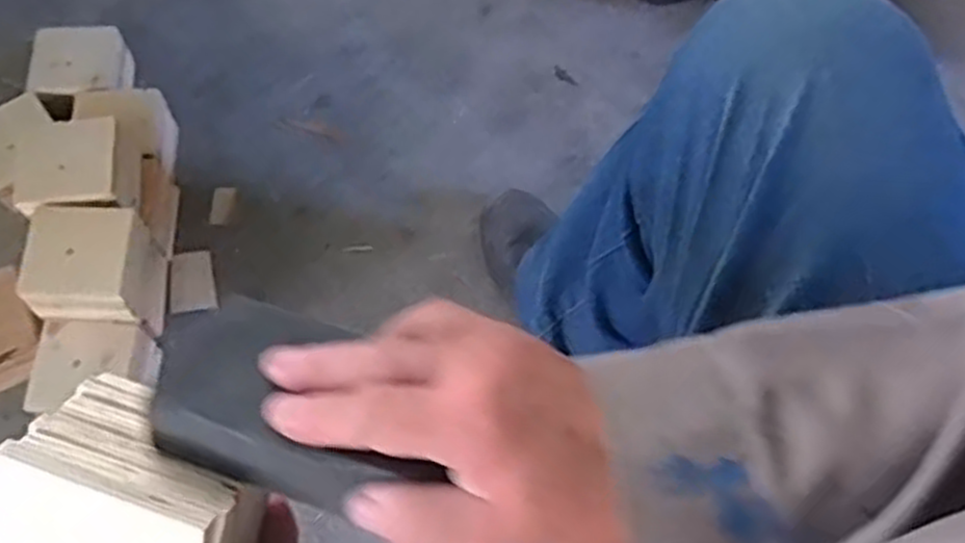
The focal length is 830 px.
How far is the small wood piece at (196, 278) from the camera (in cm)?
91.0
